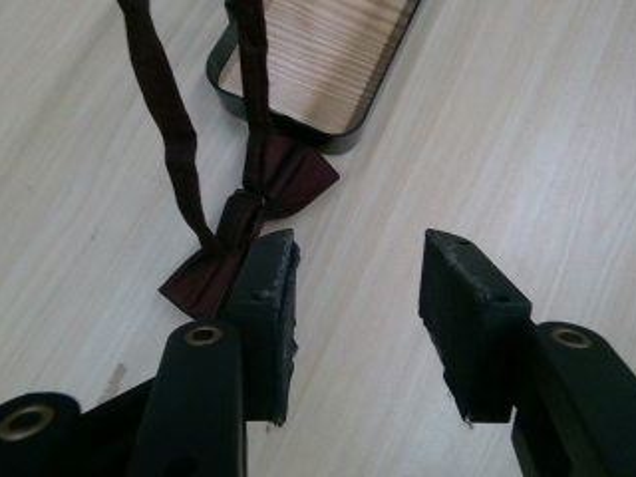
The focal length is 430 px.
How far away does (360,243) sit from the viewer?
25.9cm

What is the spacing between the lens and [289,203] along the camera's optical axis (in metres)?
0.255

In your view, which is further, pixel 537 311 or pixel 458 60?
pixel 458 60

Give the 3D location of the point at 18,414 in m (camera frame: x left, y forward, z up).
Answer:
(0.039, 0.056, -0.023)

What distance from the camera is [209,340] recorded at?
2.73 inches

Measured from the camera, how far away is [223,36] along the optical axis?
25.6cm

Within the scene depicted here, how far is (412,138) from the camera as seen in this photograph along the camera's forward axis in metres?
0.272

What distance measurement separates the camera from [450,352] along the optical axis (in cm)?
8.7

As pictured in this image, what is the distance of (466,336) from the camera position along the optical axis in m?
0.079

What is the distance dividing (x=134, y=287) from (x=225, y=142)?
4.08 inches

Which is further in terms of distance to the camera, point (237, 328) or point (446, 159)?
point (446, 159)

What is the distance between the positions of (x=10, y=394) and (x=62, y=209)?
10.9 centimetres

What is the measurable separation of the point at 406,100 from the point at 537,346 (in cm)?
23.6

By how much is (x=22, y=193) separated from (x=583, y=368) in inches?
11.93

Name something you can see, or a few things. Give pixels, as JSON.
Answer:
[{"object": "dark bow tie", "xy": [243, 229]}]

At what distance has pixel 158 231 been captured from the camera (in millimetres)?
260

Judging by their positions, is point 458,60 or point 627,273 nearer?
point 627,273

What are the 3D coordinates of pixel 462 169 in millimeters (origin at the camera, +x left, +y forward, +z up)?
(-90, 268, 43)
